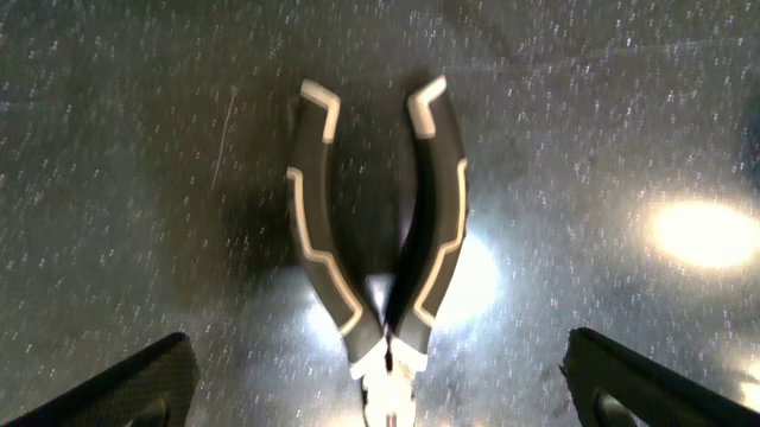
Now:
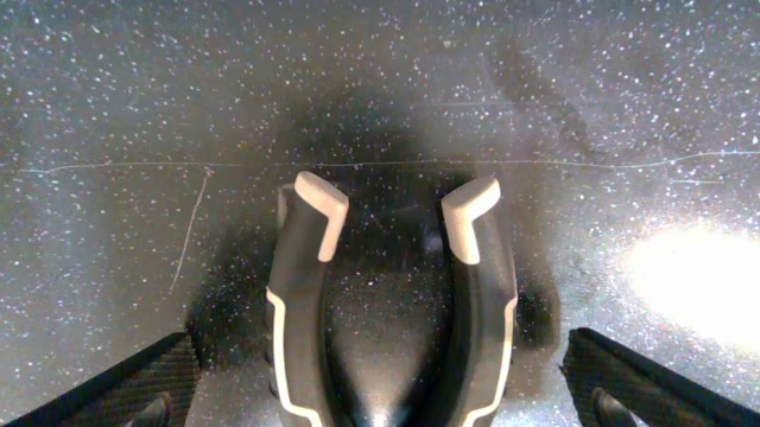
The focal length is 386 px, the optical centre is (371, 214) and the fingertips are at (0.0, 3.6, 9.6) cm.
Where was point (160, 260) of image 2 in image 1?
[203, 162]
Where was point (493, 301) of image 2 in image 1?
[448, 163]
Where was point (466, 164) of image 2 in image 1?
[422, 72]
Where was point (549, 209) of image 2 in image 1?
[487, 101]
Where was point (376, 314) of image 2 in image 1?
[367, 193]
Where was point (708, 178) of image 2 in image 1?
[599, 71]
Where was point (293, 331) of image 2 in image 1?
[310, 195]
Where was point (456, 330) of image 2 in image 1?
[426, 198]
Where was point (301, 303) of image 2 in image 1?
[313, 174]
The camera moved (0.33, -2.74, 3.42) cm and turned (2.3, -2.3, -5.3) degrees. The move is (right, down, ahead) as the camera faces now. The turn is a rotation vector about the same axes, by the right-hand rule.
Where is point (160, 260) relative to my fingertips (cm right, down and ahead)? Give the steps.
In image 1: (203, 162)
Lens distortion: small
Corrected for the turn = (203, 162) rotated by (-2.3, 2.3, 5.3) degrees = (227, 164)
Parallax in y = 164 - 260 = -96 px
Pixels from centre = 164 - 214 = -50 px
Depth = (focal length * move down - pixels from centre * move ahead) / parallax = (386 * (-2.74) - (-50) * 3.42) / (-96) = (-1057.64 - (-171)) / (-96) = -886.64 / (-96) = 9.2 cm
Right of the camera = (x - centre x) * depth / focal length = (160 - 371) * 9.2 / 386 = -5.0 cm
Down from the camera = (y - centre y) * depth / focal length = (260 - 214) * 9.2 / 386 = 1.1 cm
From the fingertips = (right, down, depth) - fingertips = (-5.0, 1.1, 9.2) - (0.0, 3.6, 9.6) = (-5.0, -2.5, -0.4) cm
Between the fingers? no
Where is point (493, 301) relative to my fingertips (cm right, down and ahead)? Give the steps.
In image 1: (448, 163)
Lens distortion: small
Corrected for the turn = (448, 163) rotated by (-2.3, 2.3, 5.3) degrees = (468, 186)
Parallax in y = 186 - 301 = -115 px
Pixels from centre = 186 - 214 = -28 px
Depth = (focal length * move down - pixels from centre * move ahead) / parallax = (386 * (-2.74) - (-28) * 3.42) / (-115) = (-1057.64 - (-95.76)) / (-115) = -961.88 / (-115) = 8.4 cm
Right of the camera = (x - centre x) * depth / focal length = (493 - 371) * 8.4 / 386 = 2.7 cm
Down from the camera = (y - centre y) * depth / focal length = (301 - 214) * 8.4 / 386 = 1.9 cm
From the fingertips = (right, down, depth) - fingertips = (2.7, 1.9, 8.4) - (0.0, 3.6, 9.6) = (2.7, -1.7, -1.2) cm
Between the fingers? no
